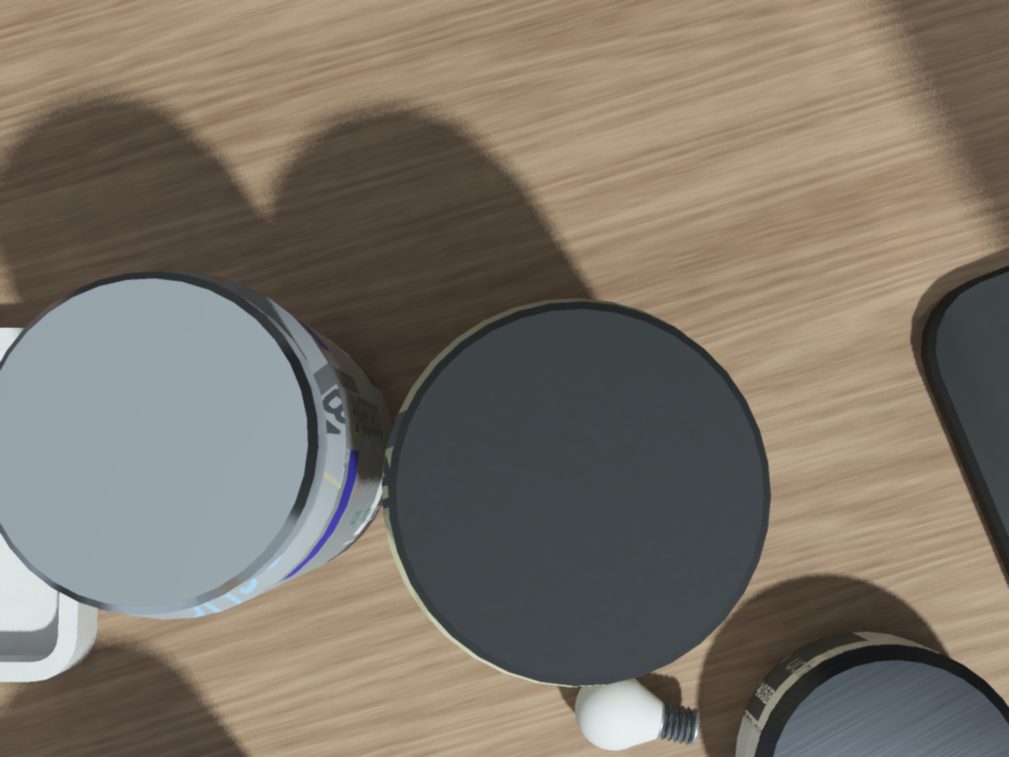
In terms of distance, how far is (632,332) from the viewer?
0.774 ft

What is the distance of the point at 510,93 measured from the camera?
0.380 meters

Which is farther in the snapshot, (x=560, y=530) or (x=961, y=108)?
(x=961, y=108)

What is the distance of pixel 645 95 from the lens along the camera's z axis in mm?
379

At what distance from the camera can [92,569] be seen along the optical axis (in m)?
0.238

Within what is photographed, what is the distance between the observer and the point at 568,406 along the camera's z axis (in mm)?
235

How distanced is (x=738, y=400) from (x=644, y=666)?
0.195 ft

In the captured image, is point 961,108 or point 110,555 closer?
point 110,555

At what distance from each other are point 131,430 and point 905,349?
0.254 metres

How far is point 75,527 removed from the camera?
0.239m

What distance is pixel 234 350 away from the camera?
0.242m

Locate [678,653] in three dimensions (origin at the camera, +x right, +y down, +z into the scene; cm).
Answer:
(3.7, 5.8, 23.1)

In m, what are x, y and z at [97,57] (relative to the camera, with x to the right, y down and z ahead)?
(-0.142, -0.112, 0.383)

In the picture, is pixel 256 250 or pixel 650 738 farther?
pixel 256 250

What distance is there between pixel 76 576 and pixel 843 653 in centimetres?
22.0

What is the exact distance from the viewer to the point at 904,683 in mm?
327

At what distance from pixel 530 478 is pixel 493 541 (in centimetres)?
1.5
